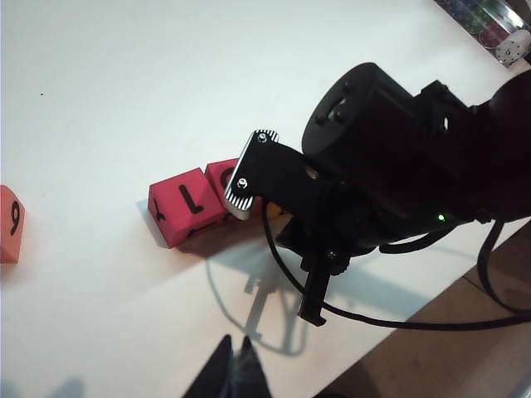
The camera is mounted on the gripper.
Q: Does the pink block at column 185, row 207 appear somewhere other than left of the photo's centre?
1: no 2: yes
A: 1
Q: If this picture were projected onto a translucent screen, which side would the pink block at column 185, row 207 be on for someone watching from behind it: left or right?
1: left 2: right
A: 2
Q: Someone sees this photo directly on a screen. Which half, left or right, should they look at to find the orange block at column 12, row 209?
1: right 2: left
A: 2
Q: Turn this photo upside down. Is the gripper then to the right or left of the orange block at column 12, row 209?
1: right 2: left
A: 2
